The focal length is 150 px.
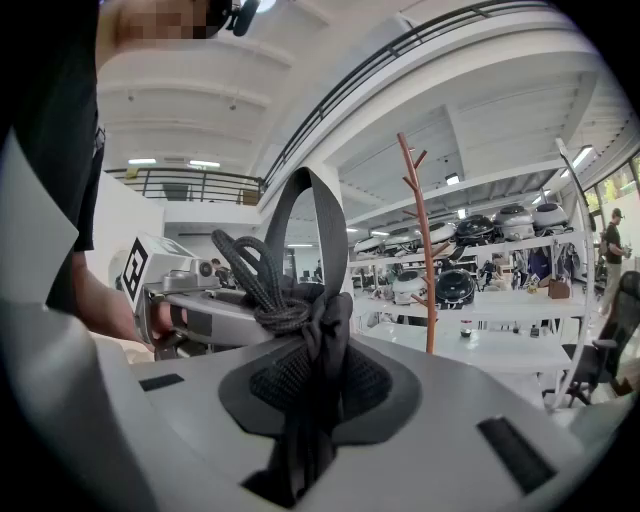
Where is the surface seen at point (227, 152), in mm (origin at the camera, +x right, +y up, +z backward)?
(-3325, 3751, -4279)

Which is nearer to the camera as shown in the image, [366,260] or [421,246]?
[421,246]

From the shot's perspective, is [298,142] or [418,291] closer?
[418,291]

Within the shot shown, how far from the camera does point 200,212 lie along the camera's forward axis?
295.5 centimetres

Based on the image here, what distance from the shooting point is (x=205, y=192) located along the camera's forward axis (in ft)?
9.969

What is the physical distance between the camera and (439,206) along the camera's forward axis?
4.006 ft

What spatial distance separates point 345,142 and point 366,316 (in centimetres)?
273.5

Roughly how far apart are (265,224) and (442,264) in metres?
5.532

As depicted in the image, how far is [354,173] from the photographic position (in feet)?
7.947

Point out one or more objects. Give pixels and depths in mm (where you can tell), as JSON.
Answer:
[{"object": "braided cord", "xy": [262, 285]}, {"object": "coat rack", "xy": [425, 235], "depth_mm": 575}]

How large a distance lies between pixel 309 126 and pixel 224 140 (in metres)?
3.671

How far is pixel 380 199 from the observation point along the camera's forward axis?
3586 mm

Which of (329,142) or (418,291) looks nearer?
(418,291)

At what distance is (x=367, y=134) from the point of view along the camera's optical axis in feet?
4.199

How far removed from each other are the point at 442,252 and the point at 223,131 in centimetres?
593.9

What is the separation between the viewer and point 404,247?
1195 mm

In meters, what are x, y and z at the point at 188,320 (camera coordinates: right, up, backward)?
(-0.121, -0.057, -0.107)

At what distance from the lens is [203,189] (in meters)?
3.007
